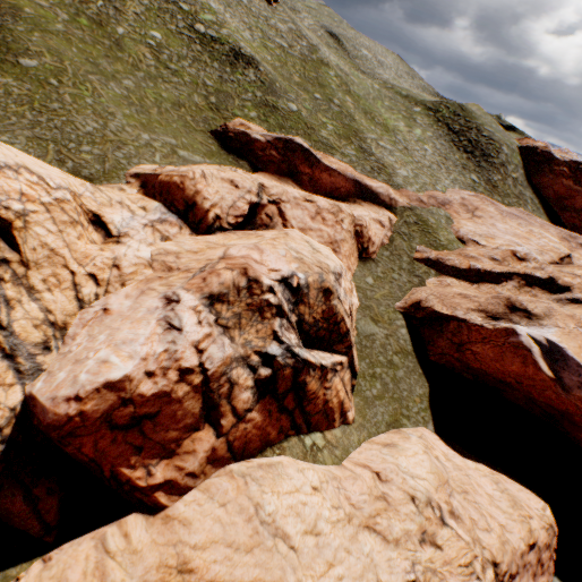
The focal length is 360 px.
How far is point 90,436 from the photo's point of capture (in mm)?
11985

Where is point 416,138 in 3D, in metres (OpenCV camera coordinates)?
(16.88, -20.34, 50.19)

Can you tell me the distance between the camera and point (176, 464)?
13.4 meters

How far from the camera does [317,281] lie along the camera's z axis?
18250 millimetres

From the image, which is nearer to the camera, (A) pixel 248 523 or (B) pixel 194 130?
(A) pixel 248 523

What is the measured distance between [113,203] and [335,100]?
35512mm

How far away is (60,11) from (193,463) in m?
39.0

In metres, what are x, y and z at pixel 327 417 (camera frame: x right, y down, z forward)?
(1.88, 6.46, 18.05)

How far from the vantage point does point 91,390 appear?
11902 mm

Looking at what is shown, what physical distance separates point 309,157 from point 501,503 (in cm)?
2805

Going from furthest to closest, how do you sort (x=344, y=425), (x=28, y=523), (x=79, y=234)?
(x=344, y=425) > (x=79, y=234) > (x=28, y=523)

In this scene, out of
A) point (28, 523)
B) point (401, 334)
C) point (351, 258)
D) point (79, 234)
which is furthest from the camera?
point (351, 258)

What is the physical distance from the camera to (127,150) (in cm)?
2571

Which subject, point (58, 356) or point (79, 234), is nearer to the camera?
point (58, 356)

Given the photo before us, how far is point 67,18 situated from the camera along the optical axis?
32.3 meters

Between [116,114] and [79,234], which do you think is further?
[116,114]

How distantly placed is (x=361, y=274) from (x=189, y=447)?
19362 mm

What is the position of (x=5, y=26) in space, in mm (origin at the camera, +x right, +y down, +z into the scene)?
(-21034, -19345, 28065)

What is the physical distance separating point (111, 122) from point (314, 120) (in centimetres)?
2193

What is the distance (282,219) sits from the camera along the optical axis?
26167 millimetres

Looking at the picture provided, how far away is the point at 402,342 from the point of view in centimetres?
2557

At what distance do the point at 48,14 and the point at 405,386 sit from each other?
40.6m

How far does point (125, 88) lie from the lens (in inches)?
1186
